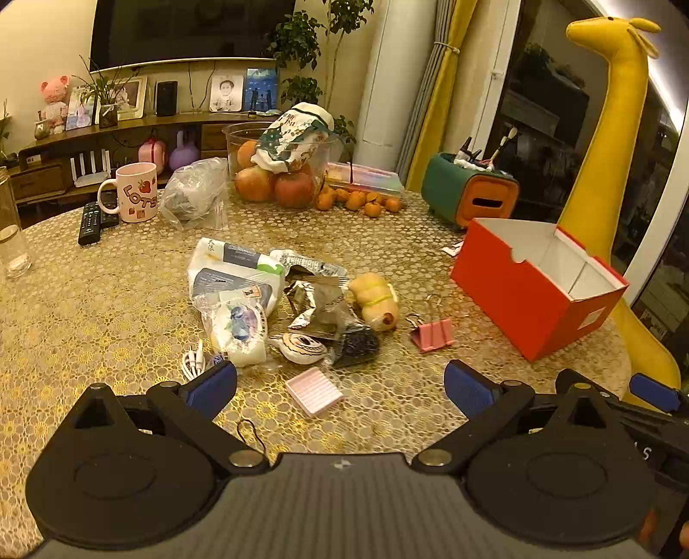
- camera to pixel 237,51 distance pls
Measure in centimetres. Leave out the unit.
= 140.1
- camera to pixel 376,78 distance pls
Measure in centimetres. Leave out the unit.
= 153.1
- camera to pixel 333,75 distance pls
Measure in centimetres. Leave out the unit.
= 159.5
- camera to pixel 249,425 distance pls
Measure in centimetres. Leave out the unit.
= 26.1
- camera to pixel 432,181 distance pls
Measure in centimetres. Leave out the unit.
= 67.4
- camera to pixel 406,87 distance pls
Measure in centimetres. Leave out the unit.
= 149.8
